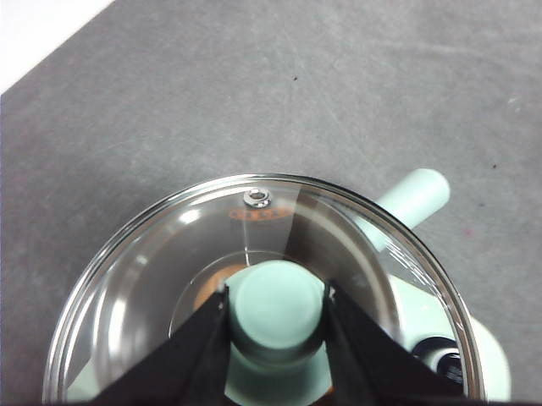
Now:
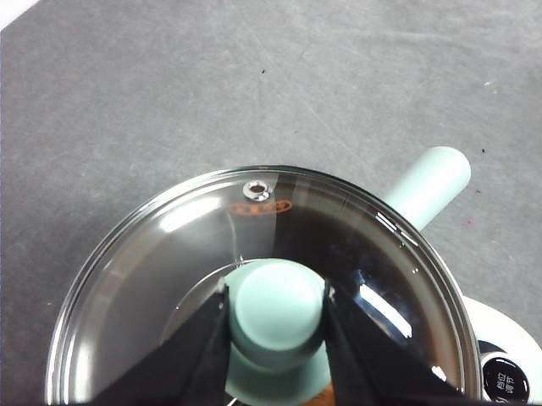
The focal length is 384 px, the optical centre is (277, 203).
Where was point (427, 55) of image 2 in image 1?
[455, 69]
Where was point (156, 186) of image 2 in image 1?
[191, 177]
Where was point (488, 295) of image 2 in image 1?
[473, 301]
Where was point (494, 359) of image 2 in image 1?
[448, 355]
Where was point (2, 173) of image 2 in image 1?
[70, 156]
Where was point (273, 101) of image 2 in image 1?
[300, 106]
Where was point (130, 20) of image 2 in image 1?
[183, 26]
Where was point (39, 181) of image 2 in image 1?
[98, 165]
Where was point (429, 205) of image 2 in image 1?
[406, 217]
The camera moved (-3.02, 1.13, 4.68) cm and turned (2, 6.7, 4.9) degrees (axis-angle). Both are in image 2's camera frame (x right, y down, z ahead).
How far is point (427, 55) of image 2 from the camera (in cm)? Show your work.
In image 1: (455, 69)
Lens distortion: small
Without the rotation = (455, 69) rotated by (-2, -6.7, -4.9) degrees = (391, 77)
Parallax in x = 391 − 427 = -36 px
Pixels from centre = 391 − 277 = 114 px
Depth = (focal length × move right − pixels from centre × move ahead) ÷ parallax = (384 × (-3.02) − 114 × 4.68) ÷ (-36) = (-1159.68 − 533.52) ÷ (-36) = -1693.2 ÷ (-36) = 47.0 cm
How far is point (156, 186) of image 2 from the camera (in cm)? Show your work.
In image 1: (191, 177)
Lens distortion: small
Without the rotation = (191, 177) rotated by (-2, -6.7, -4.9) degrees = (141, 199)
Parallax in x = 141 − 156 = -15 px
Pixels from centre = 141 − 277 = -136 px
Depth = (focal length × move right − pixels from centre × move ahead) ÷ parallax = (384 × (-3.02) − (-136) × 4.68) ÷ (-15) = (-1159.68 − (-636.48)) ÷ (-15) = -523.2 ÷ (-15) = 34.9 cm
